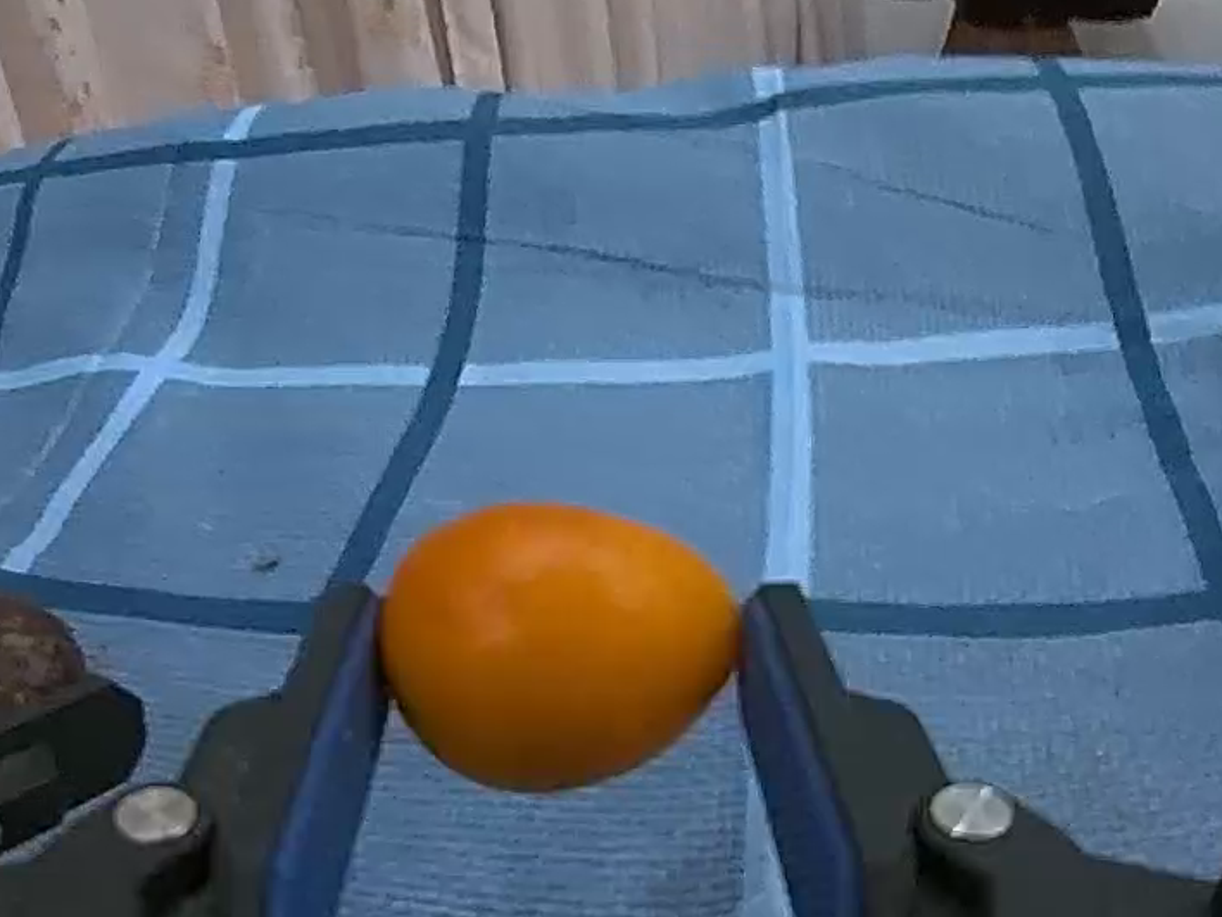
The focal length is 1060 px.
For the orange fruit at (544, 643), the width is 0.039 m.
The orange fruit at (544, 643) is at a depth of 0.108 m.
